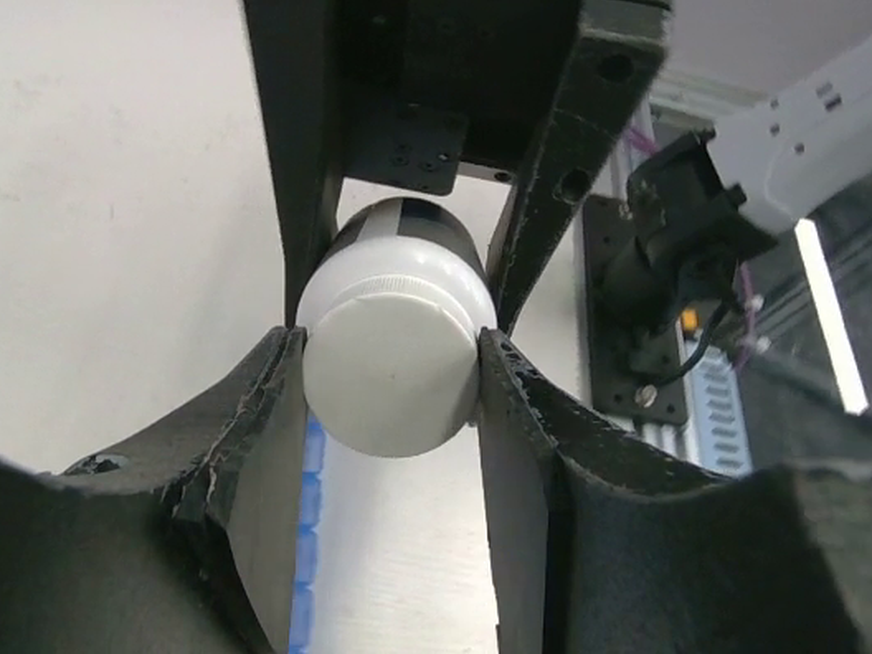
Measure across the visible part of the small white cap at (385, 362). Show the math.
True size: about 5.1 cm
Edge pixels: (364, 453), (416, 238)
Size in the image = sqrt((416 - 364)^2 + (453 - 238)^2) = 221 px
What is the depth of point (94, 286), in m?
0.418
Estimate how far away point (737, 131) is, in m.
0.374
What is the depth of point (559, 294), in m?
0.492
